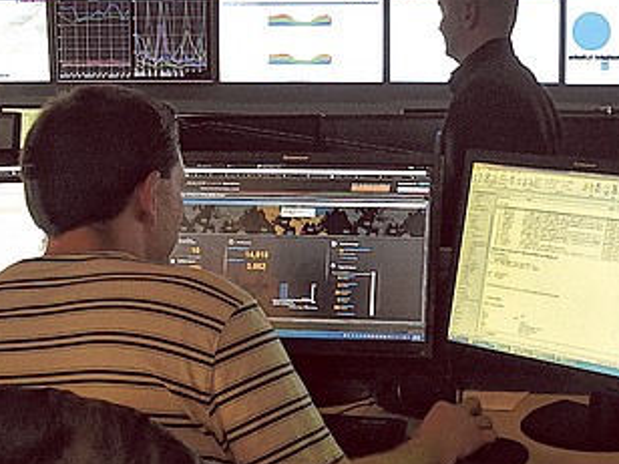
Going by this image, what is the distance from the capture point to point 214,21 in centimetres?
709

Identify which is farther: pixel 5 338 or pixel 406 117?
pixel 406 117

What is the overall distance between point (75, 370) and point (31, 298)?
0.10 m

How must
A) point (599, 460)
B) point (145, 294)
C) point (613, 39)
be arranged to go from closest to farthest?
point (145, 294) < point (599, 460) < point (613, 39)

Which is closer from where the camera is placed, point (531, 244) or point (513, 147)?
point (531, 244)

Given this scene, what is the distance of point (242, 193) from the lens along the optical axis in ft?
7.03

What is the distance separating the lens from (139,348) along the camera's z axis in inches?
53.2

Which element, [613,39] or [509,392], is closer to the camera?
[509,392]

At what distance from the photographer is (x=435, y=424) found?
1687 millimetres

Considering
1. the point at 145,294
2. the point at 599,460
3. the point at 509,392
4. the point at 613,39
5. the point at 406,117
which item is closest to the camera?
the point at 145,294

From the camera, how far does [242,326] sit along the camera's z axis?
4.50 feet

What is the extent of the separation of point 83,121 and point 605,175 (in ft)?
2.37

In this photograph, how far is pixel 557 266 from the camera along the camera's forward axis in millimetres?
1860

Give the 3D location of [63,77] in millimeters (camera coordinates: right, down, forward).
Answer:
(-1303, -825, 7433)

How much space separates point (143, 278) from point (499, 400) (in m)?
0.92

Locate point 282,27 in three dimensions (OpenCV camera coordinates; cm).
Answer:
(-13, -107, 706)

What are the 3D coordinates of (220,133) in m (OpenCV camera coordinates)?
(-0.16, -0.18, 2.43)

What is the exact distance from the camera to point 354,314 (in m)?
2.06

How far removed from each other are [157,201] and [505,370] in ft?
2.02

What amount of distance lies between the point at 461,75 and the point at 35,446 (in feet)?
7.97

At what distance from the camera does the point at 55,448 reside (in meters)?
0.85

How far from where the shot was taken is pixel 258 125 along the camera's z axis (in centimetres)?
287

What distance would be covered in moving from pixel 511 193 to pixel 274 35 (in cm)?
527
